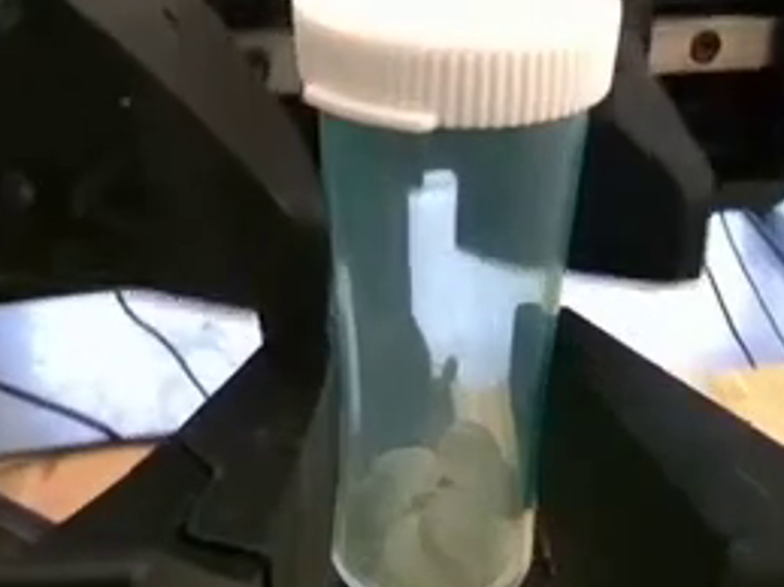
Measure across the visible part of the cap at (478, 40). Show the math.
True span ≈ 2.7 cm
Opposite edges: (295, 40), (616, 40)
Span in pixels = 616 - 295 = 321 px
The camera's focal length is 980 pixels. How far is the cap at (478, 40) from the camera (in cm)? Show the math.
Distance from the camera = focal length * true span / span in pixels = 980 * 2.7 / 321 = 8.2 cm
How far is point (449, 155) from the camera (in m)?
0.08
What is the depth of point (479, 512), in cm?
9.8
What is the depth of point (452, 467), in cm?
9.5
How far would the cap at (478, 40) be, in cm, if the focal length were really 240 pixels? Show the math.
Distance from the camera = focal length * true span / span in pixels = 240 * 2.7 / 321 = 2.0 cm
